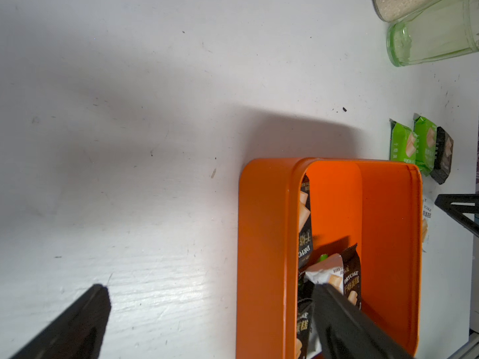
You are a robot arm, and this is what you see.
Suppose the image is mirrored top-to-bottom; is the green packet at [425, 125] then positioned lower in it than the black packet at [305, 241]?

Yes

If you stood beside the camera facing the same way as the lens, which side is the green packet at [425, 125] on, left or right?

Right

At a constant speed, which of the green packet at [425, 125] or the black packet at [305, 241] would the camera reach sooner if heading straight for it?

The black packet

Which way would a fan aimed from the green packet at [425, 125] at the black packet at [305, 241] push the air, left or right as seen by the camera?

Left

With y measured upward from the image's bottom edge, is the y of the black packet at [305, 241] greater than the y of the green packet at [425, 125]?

No

